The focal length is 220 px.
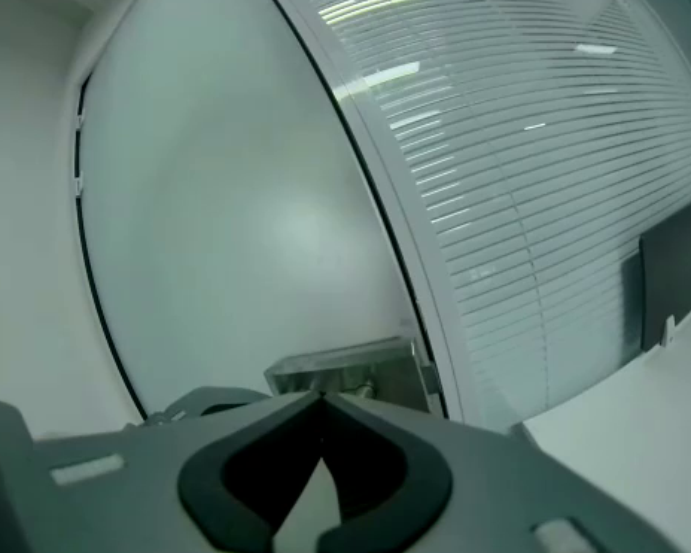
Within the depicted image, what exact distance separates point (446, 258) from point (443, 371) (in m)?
0.175

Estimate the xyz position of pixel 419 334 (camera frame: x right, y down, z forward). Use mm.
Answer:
(118, 91, 346)

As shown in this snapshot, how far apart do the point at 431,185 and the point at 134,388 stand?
939 millimetres

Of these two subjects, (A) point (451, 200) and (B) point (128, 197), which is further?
(B) point (128, 197)

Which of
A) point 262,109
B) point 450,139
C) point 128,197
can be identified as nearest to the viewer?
point 450,139

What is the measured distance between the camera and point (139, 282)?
433 mm

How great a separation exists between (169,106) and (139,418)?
0.911 m

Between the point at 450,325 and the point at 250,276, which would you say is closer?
the point at 450,325

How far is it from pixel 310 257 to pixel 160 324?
1.387ft

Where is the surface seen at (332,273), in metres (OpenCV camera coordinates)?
(-0.020, -0.005, 0.361)

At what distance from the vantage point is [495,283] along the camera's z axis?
31.5 centimetres

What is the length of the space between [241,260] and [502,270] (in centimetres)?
43.3

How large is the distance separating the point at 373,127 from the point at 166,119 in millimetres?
492

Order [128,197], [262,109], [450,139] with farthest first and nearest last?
[128,197]
[262,109]
[450,139]

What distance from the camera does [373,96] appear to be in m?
0.301

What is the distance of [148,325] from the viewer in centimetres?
44.3

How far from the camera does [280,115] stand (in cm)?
34.4

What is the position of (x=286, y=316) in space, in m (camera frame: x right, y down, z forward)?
(-0.103, 0.071, 0.380)

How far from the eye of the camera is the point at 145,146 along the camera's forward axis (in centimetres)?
39.4

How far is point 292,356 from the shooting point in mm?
386

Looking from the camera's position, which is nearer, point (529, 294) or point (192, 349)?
point (529, 294)

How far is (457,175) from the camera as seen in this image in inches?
12.04

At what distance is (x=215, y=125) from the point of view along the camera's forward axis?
1.188 feet
